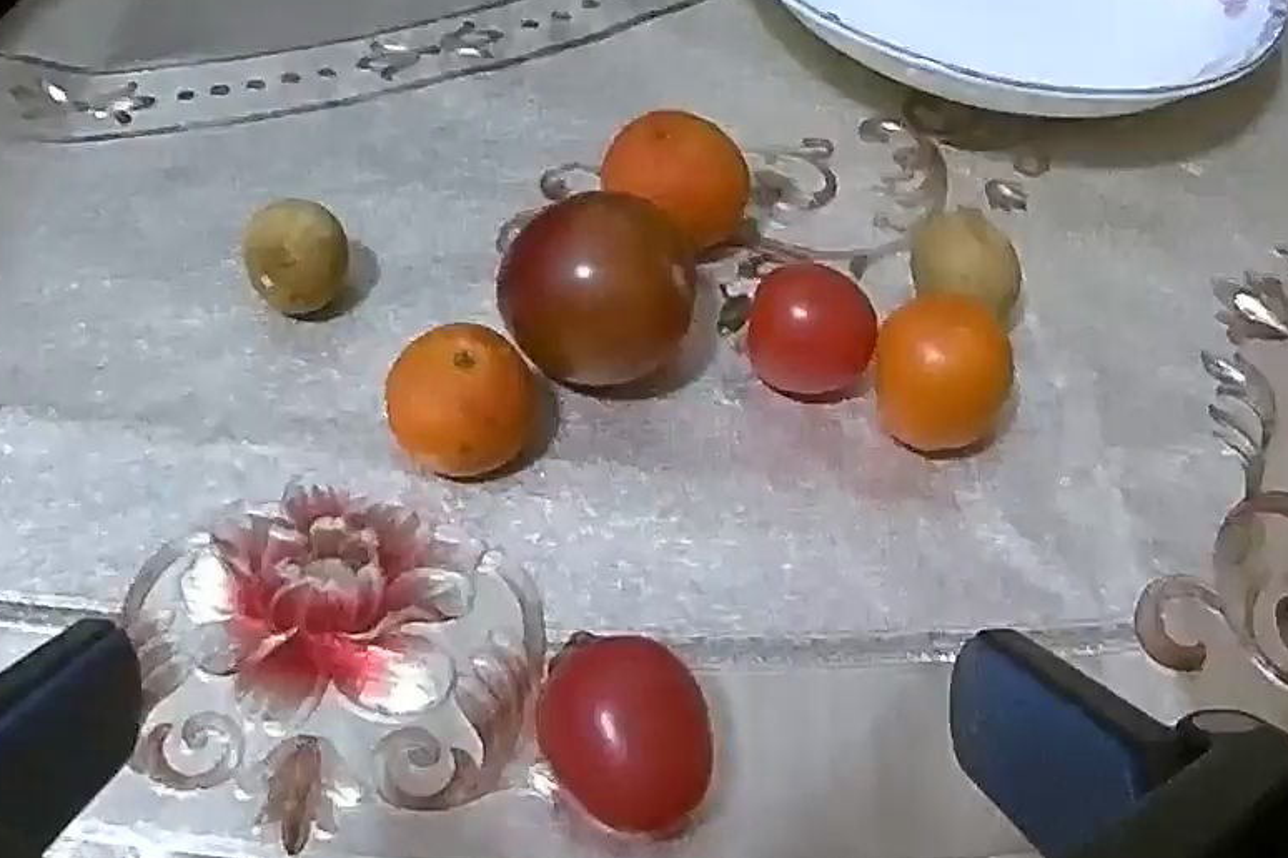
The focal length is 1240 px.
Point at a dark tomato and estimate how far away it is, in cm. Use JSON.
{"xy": [598, 291], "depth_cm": 25.0}
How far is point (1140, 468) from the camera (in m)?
0.25
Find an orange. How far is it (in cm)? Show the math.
Pixel: (678, 182)
Endpoints: (619, 128), (747, 215)
Size in the image = √((747 - 619)² + (215 - 128)²) = 155 px
Physical size ≈ 3.6 cm
Distance from the camera = focal length × physical size / size in the image = 1240 × 3.6 / 155 = 28.8 cm
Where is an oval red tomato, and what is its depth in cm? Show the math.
Pixel: (626, 735)
Endpoints: (535, 736), (714, 736)
Size in the image = 714 - 535 = 179 px
Physical size ≈ 3.0 cm
Distance from the camera = focal length × physical size / size in the image = 1240 × 3.0 / 179 = 20.8 cm
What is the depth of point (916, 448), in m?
0.25
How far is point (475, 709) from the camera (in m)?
0.22
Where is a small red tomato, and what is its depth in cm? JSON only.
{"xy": [811, 331], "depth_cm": 25.5}
